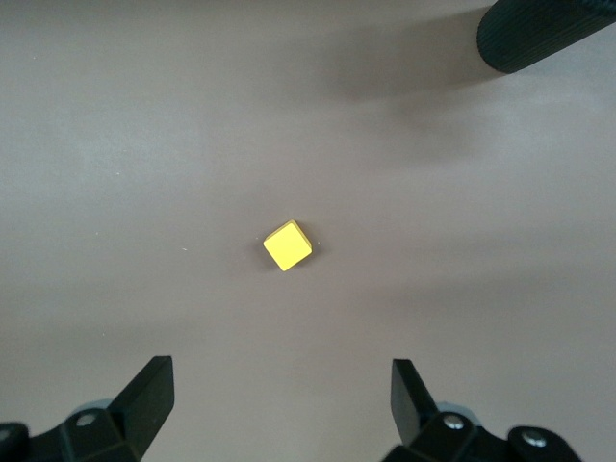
- the block near 288,247 distance to camera: 20 inches.
- Euclidean the spot at 177,239–the block near 288,247: 7 inches.
- the spot at 445,127 z-depth: 21 inches.
- the spot at 177,239 observed depth: 22 inches.
- camera depth of the spot at 345,403: 23 inches.
- viewer distance to the spot at 98,168: 21 inches.
- the spot at 349,77 distance to camera: 20 inches.
